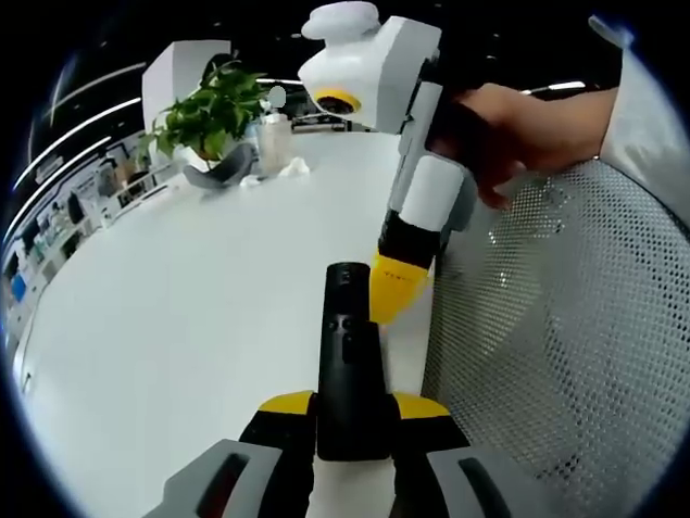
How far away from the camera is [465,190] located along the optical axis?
80 mm

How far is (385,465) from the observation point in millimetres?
82

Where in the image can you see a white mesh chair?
(562,336)

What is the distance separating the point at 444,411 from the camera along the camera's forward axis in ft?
0.246

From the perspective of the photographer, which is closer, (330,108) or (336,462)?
(336,462)

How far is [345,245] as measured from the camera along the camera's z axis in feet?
0.797

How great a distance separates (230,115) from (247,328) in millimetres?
516

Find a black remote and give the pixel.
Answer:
(349, 357)

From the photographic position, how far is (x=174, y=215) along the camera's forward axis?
383mm

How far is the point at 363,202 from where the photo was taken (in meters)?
0.335

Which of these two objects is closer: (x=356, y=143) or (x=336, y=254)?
(x=336, y=254)

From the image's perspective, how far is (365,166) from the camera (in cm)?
51.1

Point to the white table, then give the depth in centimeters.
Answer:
[192, 325], 16.3 centimeters

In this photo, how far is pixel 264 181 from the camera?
459 millimetres

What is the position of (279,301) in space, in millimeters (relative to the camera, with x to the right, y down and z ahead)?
(-55, 35, 184)

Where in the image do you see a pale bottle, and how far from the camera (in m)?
(274, 140), 0.444 m

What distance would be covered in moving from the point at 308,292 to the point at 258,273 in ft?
0.202

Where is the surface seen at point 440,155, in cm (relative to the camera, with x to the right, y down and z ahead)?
(3.7, -4.2, 7.9)

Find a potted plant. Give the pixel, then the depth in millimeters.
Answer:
(209, 113), 380 millimeters

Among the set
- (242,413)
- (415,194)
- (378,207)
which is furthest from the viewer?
(378,207)

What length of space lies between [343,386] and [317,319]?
7.0cm

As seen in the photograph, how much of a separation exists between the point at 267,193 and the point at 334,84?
12.82 inches
